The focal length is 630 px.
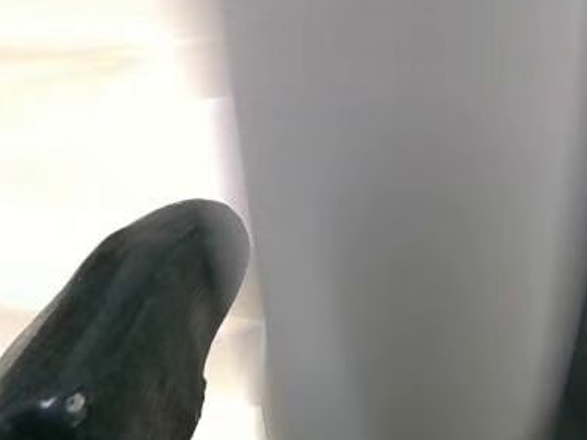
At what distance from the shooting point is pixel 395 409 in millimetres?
87

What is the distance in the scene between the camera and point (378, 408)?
8.8 cm

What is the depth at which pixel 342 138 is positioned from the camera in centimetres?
7.1

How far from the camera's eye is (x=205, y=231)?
0.265ft

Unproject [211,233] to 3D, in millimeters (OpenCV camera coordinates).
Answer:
(-10, 1, 81)

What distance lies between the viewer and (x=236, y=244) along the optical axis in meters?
0.085

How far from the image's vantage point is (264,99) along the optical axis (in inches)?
2.95

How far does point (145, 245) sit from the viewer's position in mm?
76

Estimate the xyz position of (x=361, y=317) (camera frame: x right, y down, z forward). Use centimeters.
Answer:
(0.9, 1.2, 8.2)

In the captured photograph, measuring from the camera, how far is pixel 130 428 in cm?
6.5

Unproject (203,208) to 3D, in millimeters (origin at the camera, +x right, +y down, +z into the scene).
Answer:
(-11, -2, 83)

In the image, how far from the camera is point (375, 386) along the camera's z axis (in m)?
0.086
